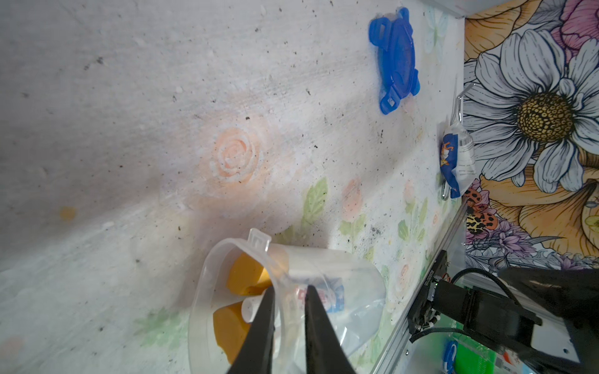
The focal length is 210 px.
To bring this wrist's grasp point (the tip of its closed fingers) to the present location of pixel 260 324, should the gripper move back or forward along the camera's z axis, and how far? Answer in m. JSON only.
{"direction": "back", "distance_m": 0.024}

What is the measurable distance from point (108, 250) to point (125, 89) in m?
0.078

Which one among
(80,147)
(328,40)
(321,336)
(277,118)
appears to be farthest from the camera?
(328,40)

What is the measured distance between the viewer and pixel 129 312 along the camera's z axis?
0.118 metres

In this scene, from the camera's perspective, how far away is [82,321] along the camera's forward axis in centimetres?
10.6

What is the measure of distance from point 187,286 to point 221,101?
0.116 meters

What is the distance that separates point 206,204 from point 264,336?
0.301ft

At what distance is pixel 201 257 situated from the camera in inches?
5.54

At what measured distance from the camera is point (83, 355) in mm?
108

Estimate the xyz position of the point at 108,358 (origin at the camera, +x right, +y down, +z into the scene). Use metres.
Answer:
(-0.101, 0.091, 0.114)

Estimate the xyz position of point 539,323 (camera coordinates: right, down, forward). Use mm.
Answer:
(381, 206, 324)

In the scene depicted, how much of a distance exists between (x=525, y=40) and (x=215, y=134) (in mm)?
644

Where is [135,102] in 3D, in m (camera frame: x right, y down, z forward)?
(-0.082, -0.039, 0.110)

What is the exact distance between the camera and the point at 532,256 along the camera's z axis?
57.7 cm

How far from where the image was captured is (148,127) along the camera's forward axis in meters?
0.114

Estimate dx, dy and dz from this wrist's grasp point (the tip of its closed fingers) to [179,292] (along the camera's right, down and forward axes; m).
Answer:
(-0.073, 0.016, 0.039)

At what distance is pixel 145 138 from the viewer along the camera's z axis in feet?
0.374

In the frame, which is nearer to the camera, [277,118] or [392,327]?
[277,118]

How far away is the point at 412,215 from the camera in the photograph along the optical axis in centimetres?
36.6

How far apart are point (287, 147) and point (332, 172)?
64 mm

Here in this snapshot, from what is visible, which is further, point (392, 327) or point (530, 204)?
point (530, 204)

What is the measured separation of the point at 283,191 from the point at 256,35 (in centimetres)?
10.9

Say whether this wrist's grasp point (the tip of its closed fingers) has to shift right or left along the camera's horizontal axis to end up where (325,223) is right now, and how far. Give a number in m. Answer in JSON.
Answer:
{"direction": "right", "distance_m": 0.034}

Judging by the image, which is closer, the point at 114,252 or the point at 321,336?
the point at 321,336

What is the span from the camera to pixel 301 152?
187mm

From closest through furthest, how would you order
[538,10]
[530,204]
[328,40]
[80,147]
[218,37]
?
1. [80,147]
2. [218,37]
3. [328,40]
4. [538,10]
5. [530,204]

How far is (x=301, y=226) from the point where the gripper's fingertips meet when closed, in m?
0.103
